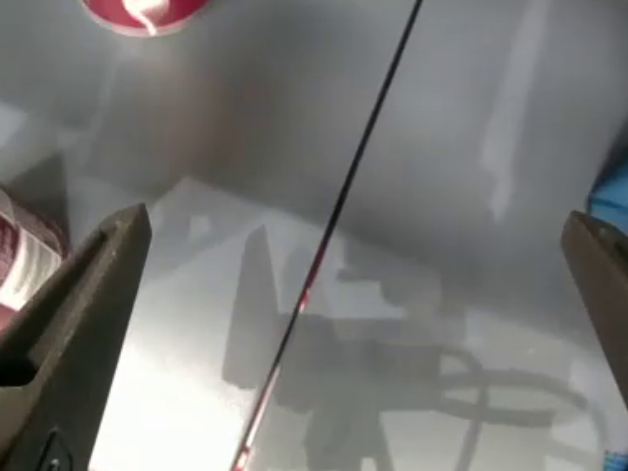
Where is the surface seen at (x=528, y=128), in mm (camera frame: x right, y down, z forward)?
(103, -52, 260)

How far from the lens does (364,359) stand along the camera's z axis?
21.7 cm

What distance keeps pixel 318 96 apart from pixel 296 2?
57 mm

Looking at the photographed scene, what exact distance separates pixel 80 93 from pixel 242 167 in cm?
8.4

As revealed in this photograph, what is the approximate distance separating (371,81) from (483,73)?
57 millimetres

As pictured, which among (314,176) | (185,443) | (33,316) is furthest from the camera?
(314,176)

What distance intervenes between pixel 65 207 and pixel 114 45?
8.5 centimetres

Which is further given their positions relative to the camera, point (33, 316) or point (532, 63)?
point (532, 63)

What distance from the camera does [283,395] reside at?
0.210m

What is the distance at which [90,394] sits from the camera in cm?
9.0

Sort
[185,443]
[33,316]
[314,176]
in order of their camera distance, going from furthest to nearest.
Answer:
1. [314,176]
2. [185,443]
3. [33,316]

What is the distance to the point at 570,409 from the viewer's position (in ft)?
0.700

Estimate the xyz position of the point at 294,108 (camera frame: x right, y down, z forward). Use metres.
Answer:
(-0.010, -0.061, 0.257)

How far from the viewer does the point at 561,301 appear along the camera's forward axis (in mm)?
229

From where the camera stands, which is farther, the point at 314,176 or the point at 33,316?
the point at 314,176

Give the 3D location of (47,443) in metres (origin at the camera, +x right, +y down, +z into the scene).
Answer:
(-0.037, 0.029, 0.074)

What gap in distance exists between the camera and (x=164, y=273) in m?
0.225

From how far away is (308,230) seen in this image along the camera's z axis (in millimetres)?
235

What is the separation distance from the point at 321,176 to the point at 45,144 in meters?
0.123

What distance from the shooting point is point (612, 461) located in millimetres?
206

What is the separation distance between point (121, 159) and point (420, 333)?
0.151 meters

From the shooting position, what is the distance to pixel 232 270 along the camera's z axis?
0.746ft

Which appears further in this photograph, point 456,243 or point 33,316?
point 456,243
